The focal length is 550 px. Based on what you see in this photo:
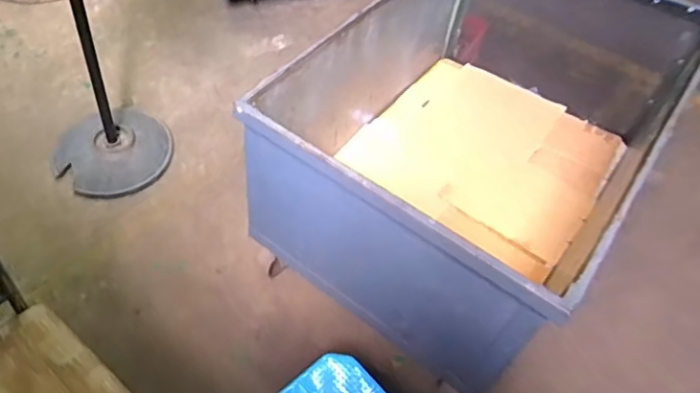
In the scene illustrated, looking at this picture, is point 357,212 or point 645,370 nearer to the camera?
point 357,212

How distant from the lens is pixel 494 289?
1025 millimetres

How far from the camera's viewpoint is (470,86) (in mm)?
1883

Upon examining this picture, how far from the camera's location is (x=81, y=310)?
1.45 m

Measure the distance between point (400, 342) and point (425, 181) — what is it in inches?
24.30

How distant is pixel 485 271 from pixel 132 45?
174.4cm

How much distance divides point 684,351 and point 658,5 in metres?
0.95

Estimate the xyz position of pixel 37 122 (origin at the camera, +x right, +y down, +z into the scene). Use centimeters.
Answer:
(-114.1, -27.1, 187.7)

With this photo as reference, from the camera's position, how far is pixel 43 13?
7.850 feet

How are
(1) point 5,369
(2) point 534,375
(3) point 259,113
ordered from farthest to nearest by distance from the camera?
(2) point 534,375 → (3) point 259,113 → (1) point 5,369

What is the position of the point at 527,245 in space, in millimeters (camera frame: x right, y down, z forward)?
(491, 136, 1674)

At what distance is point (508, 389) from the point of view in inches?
62.50

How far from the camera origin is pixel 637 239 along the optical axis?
6.418 ft

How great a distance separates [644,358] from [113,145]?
1.71 m

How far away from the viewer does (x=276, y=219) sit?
1.37m

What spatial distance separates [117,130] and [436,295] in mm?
1228

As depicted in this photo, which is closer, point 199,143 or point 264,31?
point 199,143

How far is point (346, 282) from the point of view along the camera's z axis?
135.1 cm

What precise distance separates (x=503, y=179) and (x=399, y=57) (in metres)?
0.49

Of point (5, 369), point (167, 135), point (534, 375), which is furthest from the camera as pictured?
point (167, 135)

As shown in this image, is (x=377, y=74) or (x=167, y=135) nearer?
(x=377, y=74)

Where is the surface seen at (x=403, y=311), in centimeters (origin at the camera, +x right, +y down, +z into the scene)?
(11.2, 25.4, 128.4)

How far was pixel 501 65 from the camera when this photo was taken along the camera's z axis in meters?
2.57
